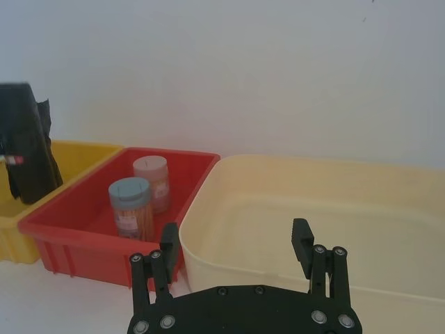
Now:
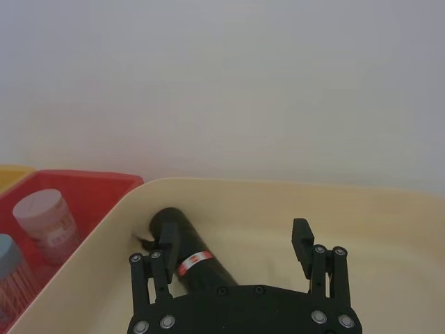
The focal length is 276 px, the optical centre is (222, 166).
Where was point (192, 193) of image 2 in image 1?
[260, 167]
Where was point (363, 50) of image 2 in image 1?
[386, 72]
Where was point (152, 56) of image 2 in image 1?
[231, 66]
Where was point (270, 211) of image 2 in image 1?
[318, 182]
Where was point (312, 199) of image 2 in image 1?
[350, 172]
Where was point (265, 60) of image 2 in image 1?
[316, 74]
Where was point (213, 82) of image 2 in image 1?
[275, 88]
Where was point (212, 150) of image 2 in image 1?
[265, 141]
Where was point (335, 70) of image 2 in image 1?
[366, 84]
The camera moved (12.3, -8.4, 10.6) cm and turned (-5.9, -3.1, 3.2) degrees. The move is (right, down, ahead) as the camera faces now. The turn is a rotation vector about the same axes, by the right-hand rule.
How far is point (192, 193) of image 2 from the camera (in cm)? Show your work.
In image 1: (260, 167)
Lens distortion: small
With the camera's turn undone = (260, 167) rotated by (5.9, 3.1, -3.2) degrees = (275, 136)
Disparity in x = 275 - 192 = 83 px
Pixels from centre = 275 - 222 = 53 px
Depth = (focal length * move right - pixels from centre * move ahead) / disparity = (276 * 12.3 - 53 * 10.6) / 83 = (3394.8 - 561.8) / 83 = 2833 / 83 = 34.1 cm
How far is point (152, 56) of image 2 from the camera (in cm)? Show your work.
In image 1: (231, 66)
Lens distortion: small
With the camera's turn undone = (231, 66) rotated by (5.9, 3.1, -3.2) degrees = (240, 31)
Disparity in x = 240 - 152 = 88 px
Pixels from centre = 240 - 222 = 18 px
Depth = (focal length * move right - pixels from centre * move ahead) / disparity = (276 * 12.3 - 18 * 10.6) / 88 = (3394.8 - 190.8) / 88 = 3204 / 88 = 36.4 cm
